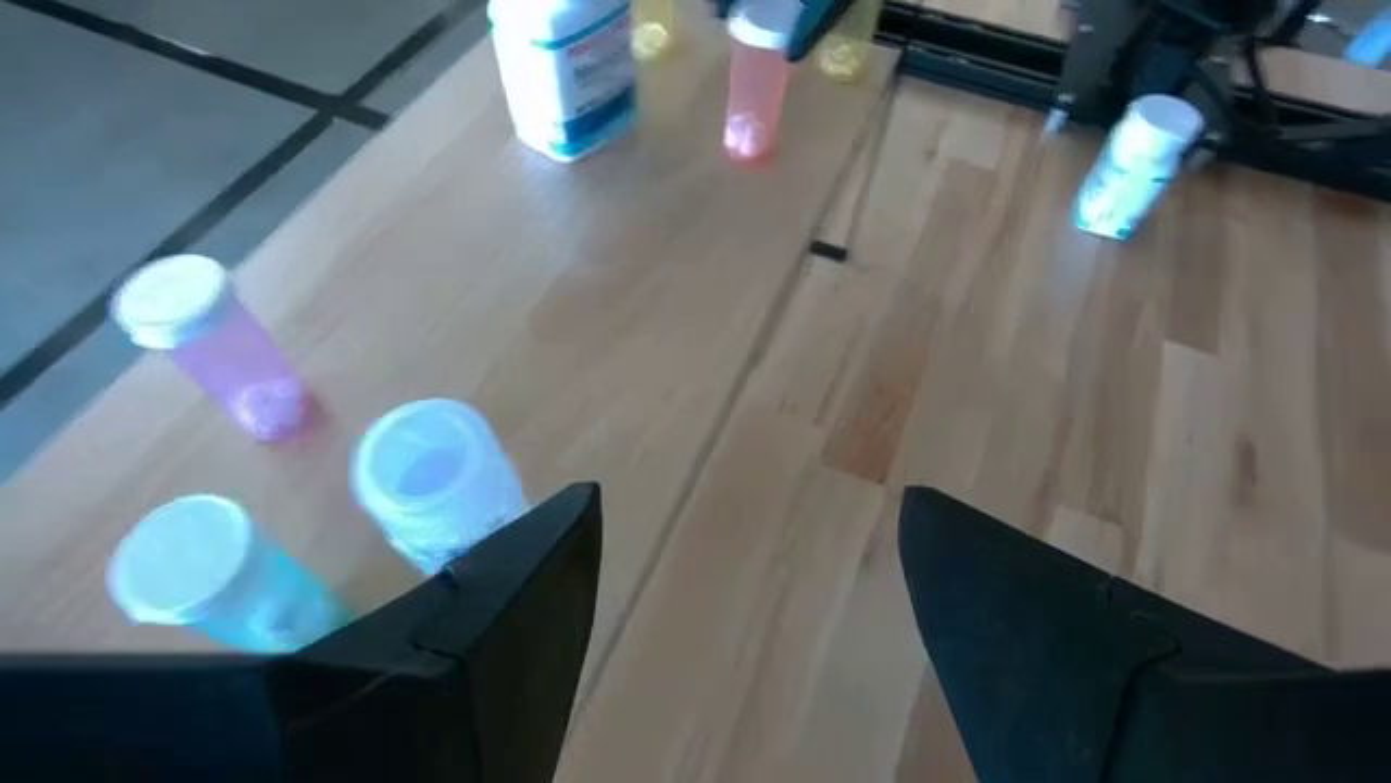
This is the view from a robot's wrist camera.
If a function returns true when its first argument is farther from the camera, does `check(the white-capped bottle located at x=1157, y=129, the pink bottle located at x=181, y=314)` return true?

yes

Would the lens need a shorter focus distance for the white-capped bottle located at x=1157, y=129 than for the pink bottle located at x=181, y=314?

no

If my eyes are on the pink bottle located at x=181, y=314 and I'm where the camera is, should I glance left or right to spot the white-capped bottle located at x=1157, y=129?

right

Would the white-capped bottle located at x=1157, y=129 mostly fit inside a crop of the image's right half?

yes

